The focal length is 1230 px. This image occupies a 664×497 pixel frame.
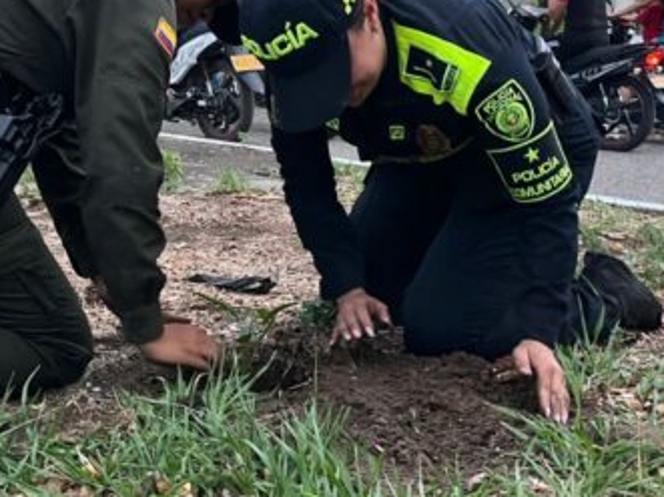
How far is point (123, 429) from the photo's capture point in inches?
101

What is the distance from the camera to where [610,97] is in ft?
31.2

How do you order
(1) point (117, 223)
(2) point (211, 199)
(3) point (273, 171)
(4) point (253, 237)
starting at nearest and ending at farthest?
(1) point (117, 223) < (4) point (253, 237) < (2) point (211, 199) < (3) point (273, 171)

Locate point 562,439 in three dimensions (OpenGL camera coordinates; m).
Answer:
(0.45, -0.37, -2.44)

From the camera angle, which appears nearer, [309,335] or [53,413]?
[53,413]

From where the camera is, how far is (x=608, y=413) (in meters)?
2.69

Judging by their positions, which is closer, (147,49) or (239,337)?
(147,49)

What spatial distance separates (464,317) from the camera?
3.02 m

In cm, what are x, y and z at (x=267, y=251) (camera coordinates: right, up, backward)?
(-25, -1, -478)

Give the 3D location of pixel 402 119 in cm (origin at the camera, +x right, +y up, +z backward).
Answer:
(16, 30, -289)

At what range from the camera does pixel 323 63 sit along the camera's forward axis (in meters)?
2.49

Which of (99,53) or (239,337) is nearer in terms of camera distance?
(99,53)

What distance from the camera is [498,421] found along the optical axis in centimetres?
258

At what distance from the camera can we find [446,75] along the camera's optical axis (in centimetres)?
269

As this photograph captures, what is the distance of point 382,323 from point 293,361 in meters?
0.28

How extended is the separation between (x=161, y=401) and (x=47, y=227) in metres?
2.84

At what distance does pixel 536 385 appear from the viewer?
2680 mm

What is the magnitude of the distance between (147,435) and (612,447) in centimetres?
91

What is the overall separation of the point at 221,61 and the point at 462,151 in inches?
243

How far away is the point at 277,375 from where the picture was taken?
117 inches

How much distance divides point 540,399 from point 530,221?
21.0 inches

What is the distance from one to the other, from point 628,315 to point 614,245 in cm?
152

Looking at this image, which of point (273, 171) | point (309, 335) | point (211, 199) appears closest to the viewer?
point (309, 335)
